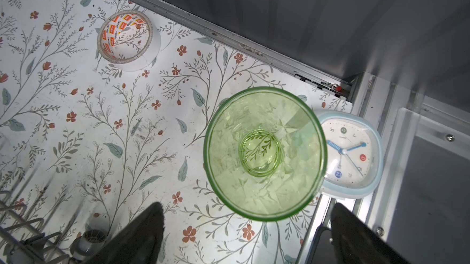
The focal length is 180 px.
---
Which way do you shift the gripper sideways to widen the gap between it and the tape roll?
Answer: right
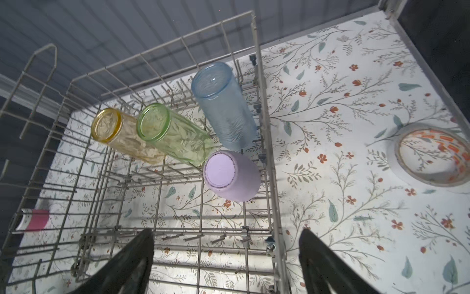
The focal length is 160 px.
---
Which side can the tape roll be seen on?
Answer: right
